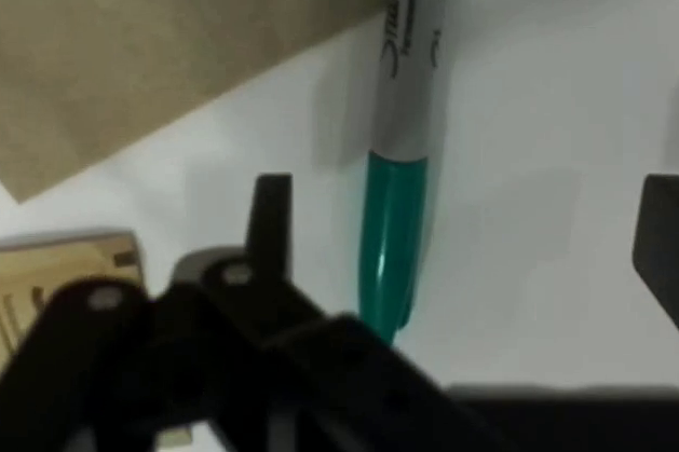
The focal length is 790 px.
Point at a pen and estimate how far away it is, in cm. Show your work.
Position in the image: (410, 50)
Edges: (383, 33), (441, 39)
Size in the image = sqrt((441 - 383)^2 + (39 - 33)^2) = 58 px
Real size: about 1.2 cm
Distance from the camera = focal length * real size / size in the image = 790 * 1.2 / 58 = 16.3 cm
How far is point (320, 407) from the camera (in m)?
0.088
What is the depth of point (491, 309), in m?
0.192
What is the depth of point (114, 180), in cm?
18.0
